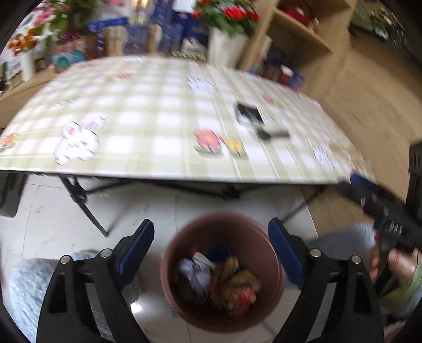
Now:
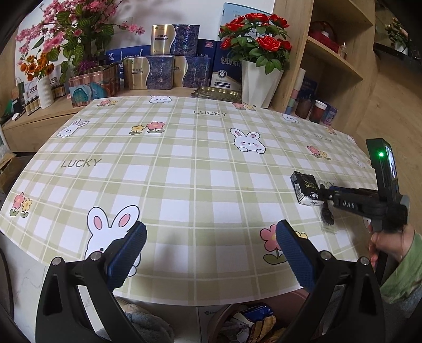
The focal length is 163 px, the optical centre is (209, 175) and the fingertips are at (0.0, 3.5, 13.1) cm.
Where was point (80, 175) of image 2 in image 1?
[61, 108]
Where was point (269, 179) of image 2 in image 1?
[213, 106]
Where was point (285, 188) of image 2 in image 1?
[226, 112]
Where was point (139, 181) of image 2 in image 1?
[107, 106]
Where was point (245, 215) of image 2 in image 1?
[186, 124]
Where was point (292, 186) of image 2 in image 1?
[234, 113]
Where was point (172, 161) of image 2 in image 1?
[134, 94]
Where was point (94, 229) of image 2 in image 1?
[67, 135]
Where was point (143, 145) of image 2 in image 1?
[113, 87]
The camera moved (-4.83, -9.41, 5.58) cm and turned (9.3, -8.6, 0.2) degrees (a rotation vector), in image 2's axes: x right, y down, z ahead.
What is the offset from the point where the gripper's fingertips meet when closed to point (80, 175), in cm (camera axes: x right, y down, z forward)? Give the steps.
In image 1: (61, 108)
Lens distortion: too large to triangulate
Depth by eye ≈ 20.4 cm
Right of the camera ≈ -21.3 cm
Down from the camera ≈ 0.0 cm
From the fingertips = (right, down, depth) - fingertips = (-21.3, 0.0, 20.4) - (0.0, 3.5, 13.1) = (-21.3, -3.5, 7.3) cm
Between the fingers? no
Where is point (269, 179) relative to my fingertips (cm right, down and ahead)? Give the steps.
In image 1: (213, 106)
Lens distortion: too large to triangulate
Depth by eye ≈ 26.2 cm
Right of the camera ≈ 10.1 cm
Down from the camera ≈ 0.7 cm
From the fingertips = (right, down, depth) - fingertips = (10.1, 0.7, 26.2) - (0.0, 3.5, 13.1) = (10.1, -2.8, 13.1) cm
Between the fingers? no
